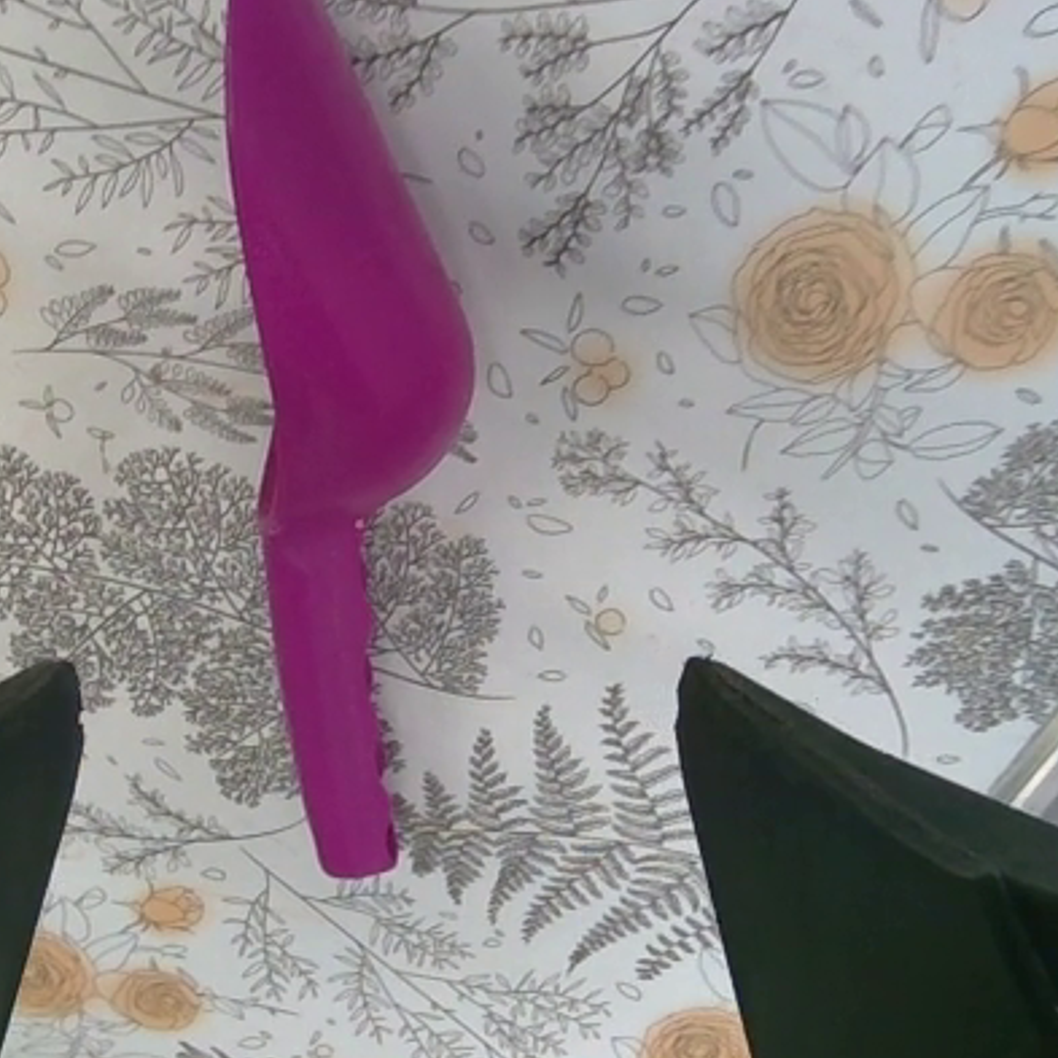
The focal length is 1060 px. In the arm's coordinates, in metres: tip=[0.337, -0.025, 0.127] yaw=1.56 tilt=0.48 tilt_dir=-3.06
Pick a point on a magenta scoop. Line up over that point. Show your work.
Magenta scoop: pixel (367, 343)
Going straight down, the gripper lands at: (403, 498)
Offset right in the picture ~ -0.006 m
Offset up in the picture ~ 0.035 m
Picture right, in the arm's axes = (cos(yaw), sin(yaw)) = (cos(1.56), sin(1.56)) = (0.011, 1.000)
Picture up, in the arm's axes = (-sin(yaw), cos(yaw)) = (-1.000, 0.011)
Move = offset right * picture right + offset up * picture up = -0.006 * (0.011, 1.000) + 0.035 * (-1.000, 0.011) = (-0.035, -0.006) m
Goal = tip + move = (0.337, -0.025) + (-0.035, -0.006) = (0.302, -0.031) m
Distance to move = sqrt((-0.035)**2 + (-0.006)**2) = 0.036 m
Lined up already (within 0.02 m)? 0.036 >= 0.02, so no
